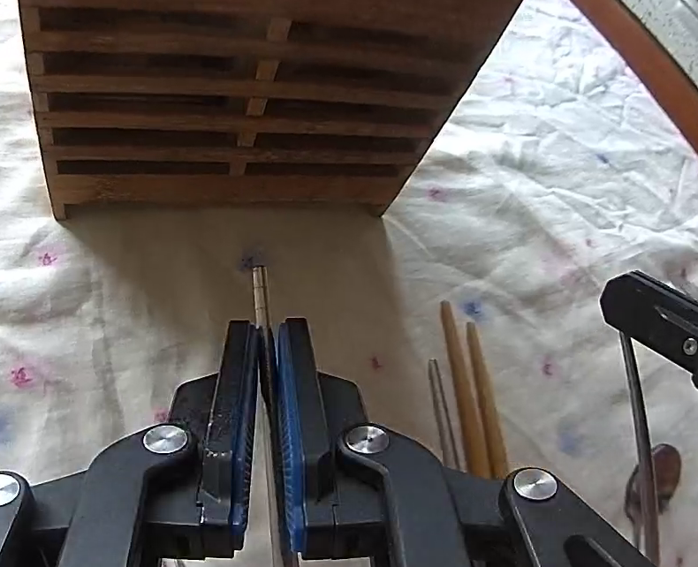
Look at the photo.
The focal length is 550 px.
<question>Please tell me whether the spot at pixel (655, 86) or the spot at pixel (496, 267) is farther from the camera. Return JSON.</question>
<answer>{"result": "spot at pixel (655, 86)"}</answer>
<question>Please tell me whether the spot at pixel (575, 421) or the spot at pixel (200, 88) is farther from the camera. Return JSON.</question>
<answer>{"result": "spot at pixel (575, 421)"}</answer>
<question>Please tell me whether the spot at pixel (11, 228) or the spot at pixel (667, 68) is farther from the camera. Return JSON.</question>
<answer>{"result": "spot at pixel (667, 68)"}</answer>
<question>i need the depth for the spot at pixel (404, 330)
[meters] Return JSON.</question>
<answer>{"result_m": 0.215}</answer>
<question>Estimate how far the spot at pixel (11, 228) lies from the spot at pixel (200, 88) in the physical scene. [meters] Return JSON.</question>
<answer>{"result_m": 0.094}</answer>
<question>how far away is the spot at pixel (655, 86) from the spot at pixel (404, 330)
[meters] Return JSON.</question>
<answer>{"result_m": 0.442}</answer>
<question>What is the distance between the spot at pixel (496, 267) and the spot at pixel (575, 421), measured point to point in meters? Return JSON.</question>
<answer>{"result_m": 0.081}</answer>
